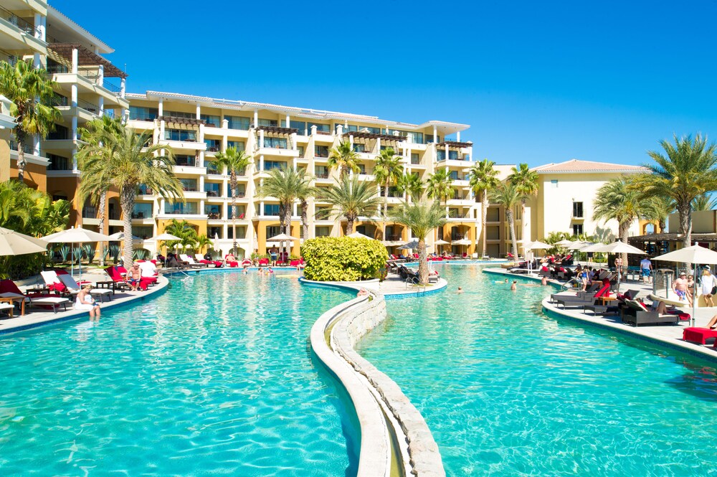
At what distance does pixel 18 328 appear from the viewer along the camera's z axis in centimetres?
1282

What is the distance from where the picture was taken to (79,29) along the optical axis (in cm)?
3856

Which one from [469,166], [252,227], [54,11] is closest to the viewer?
[54,11]

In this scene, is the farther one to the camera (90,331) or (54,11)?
(54,11)

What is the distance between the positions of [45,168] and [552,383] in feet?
107

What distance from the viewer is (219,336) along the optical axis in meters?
13.0

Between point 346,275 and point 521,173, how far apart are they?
105 feet

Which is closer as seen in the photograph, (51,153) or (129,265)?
(129,265)

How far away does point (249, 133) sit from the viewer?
5366 centimetres

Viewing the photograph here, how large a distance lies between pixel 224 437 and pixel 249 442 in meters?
0.40

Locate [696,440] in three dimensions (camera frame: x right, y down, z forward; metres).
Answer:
(4.63, 2.76, 6.72)

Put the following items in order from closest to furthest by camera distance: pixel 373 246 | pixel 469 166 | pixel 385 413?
pixel 385 413
pixel 373 246
pixel 469 166

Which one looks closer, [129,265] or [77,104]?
[129,265]

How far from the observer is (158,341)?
1234cm

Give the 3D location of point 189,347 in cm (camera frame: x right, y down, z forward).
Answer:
(-401, 259, 1165)

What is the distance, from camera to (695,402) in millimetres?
8180

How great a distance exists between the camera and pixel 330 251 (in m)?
26.5

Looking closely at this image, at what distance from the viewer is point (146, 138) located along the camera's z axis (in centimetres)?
2925

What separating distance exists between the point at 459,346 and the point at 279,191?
35.1m

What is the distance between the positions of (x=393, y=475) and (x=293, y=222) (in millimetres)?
47521

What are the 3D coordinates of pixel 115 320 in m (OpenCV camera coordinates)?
(-7.53, 2.56, 15.22)

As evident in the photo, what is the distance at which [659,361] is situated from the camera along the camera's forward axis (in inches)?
422

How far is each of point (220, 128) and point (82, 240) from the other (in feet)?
121
